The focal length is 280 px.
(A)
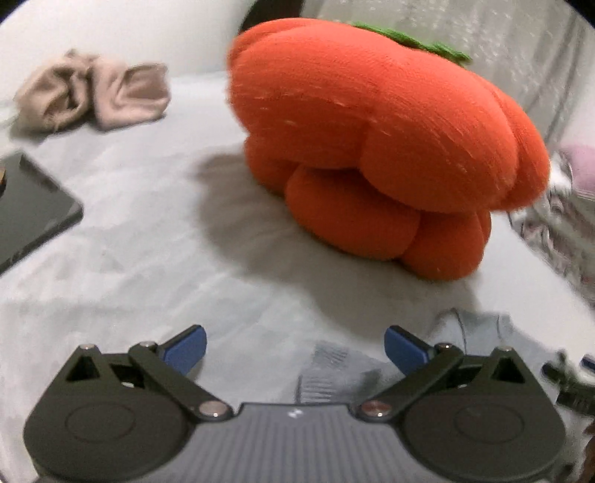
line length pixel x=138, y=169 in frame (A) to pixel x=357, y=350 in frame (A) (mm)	259
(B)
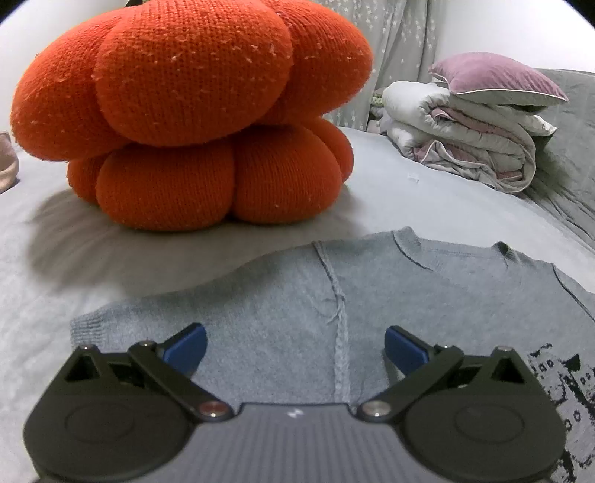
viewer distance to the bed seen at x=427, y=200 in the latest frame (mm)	377
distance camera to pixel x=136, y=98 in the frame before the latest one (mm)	338
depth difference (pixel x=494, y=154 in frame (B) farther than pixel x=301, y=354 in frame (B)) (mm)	502
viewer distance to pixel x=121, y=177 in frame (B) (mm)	175
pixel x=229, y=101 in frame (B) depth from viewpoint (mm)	135
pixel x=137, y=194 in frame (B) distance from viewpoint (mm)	177
